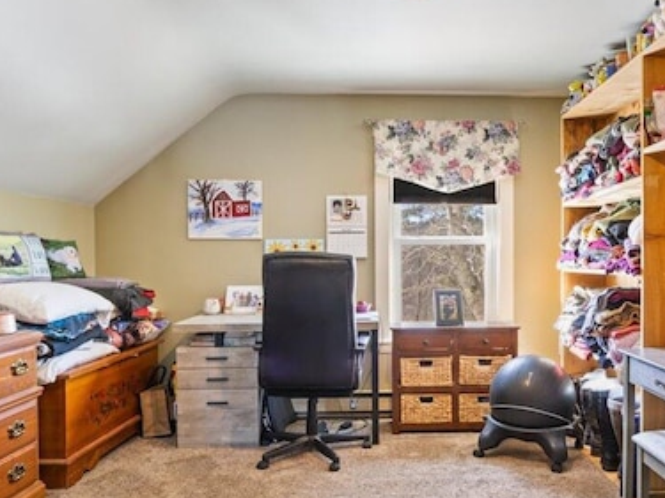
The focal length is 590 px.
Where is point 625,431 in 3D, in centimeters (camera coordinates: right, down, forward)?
(129, 81, 244)

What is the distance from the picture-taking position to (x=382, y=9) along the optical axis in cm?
283

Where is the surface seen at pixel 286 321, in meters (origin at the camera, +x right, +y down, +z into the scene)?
(-0.23, 0.39, 3.15)

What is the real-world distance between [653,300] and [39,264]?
11.0 feet

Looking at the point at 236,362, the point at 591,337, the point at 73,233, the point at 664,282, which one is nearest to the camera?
the point at 664,282

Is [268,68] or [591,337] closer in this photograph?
[591,337]

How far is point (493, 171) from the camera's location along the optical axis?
415 cm

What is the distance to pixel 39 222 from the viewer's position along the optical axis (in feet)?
12.8

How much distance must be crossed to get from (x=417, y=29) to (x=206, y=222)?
209 cm

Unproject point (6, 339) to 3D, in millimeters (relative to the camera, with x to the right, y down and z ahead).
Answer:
(-1374, 391, 2693)

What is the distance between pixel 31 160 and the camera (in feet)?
11.5

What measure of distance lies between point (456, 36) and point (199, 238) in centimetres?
228

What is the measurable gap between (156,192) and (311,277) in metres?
1.78

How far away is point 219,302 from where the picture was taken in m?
4.26

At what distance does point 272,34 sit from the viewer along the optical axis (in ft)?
10.4

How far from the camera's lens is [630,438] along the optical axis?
242cm

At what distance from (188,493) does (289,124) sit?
255cm

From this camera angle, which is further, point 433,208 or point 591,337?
point 433,208

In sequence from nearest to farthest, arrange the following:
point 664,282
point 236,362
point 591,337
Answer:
1. point 664,282
2. point 591,337
3. point 236,362

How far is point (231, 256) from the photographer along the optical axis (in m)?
4.35

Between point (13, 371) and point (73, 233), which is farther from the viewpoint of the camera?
point (73, 233)

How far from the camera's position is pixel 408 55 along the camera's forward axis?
345 cm

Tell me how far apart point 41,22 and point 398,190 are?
7.98 feet
